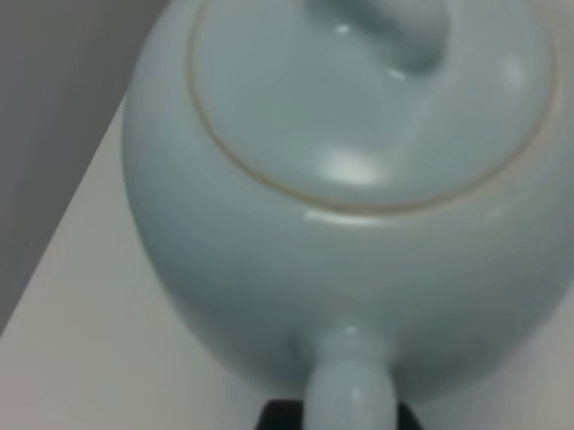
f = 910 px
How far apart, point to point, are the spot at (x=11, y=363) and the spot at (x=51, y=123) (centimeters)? 17.1
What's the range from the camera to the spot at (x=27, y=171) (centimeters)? 45.3
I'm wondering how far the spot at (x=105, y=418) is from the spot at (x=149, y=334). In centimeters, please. 3.0
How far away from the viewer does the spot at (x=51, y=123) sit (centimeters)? 45.8
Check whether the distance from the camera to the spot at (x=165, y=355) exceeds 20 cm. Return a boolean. True
